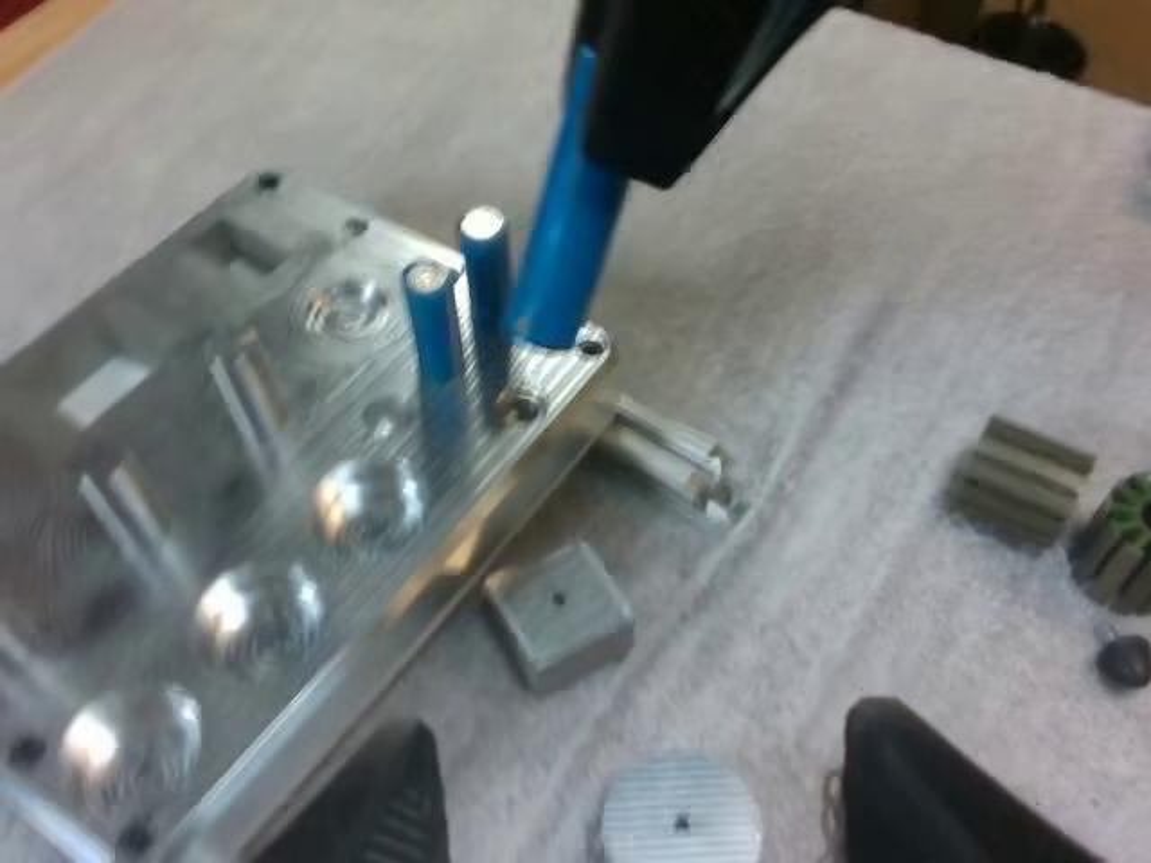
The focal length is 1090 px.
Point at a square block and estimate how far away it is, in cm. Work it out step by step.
Location: (562, 612)
Opposite edges: (506, 642), (617, 586)
Span in pixels = √((617 − 506)² + (642 − 586)²) = 124 px
Actual span ≈ 4.3 cm
Depth = focal length × actual span ÷ span in pixels = 1090 × 4.3 ÷ 124 = 37.8 cm
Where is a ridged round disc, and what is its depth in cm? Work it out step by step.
Location: (677, 808)
Opposite edges: (605, 808), (756, 808)
Span in pixels = 756 − 605 = 151 px
Actual span ≈ 4.7 cm
Depth = focal length × actual span ÷ span in pixels = 1090 × 4.7 ÷ 151 = 33.9 cm
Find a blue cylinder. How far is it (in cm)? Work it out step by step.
Location: (585, 193)
Opposite edges: (544, 191), (619, 211)
Span in pixels = √((619 − 544)² + (211 − 191)²) = 78 px
Actual span ≈ 1.6 cm
Depth = focal length × actual span ÷ span in pixels = 1090 × 1.6 ÷ 78 = 22.4 cm
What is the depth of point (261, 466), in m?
0.378
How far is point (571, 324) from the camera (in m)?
0.247
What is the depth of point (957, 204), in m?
0.540
